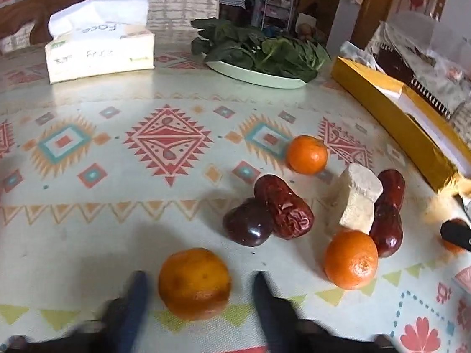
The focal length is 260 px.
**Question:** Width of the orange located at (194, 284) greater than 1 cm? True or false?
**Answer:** true

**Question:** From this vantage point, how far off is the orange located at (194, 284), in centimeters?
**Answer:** It's roughly 10.0 cm from the lens.

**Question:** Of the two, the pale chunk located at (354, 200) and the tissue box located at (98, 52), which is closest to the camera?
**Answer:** Pretty sure it's the pale chunk.

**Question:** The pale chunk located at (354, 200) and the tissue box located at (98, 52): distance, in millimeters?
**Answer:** Around 305 mm.

